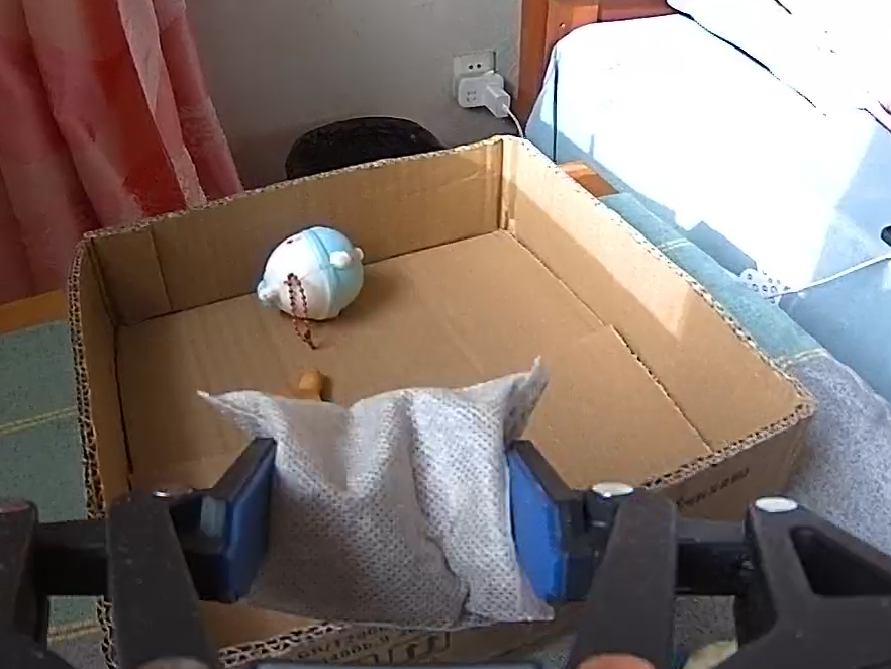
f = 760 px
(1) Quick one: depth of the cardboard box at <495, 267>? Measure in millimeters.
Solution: ~425 mm
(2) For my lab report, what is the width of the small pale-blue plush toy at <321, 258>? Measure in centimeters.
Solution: ~4.8 cm
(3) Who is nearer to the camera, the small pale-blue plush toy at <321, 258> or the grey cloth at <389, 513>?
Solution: The grey cloth
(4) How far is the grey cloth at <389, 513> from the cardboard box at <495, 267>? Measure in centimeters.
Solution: ~30.7 cm
